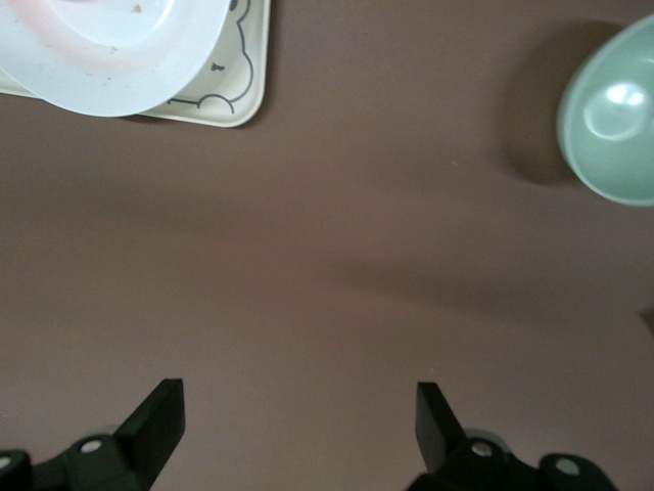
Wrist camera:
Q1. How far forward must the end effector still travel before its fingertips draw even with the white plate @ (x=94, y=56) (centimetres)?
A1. Looks like 18.5 cm.

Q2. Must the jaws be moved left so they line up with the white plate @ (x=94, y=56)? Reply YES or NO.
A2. YES.

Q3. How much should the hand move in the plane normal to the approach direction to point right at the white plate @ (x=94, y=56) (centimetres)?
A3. Shift 18.2 cm to the left and 19.7 cm up.

